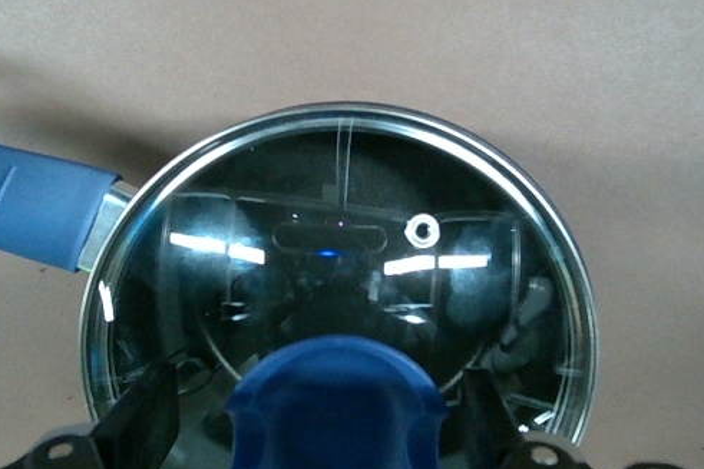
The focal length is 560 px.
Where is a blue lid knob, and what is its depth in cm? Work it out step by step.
Position in the image: (340, 433)
Opposite edges: (234, 434), (439, 434)
Size in pixels = 439 − 234 = 205 px
True size ≈ 5.2 cm
Depth = focal length × true size / size in pixels = 560 × 5.2 / 205 = 14.2 cm
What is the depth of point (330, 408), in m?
0.143
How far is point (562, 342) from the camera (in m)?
0.186
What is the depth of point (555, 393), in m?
0.190
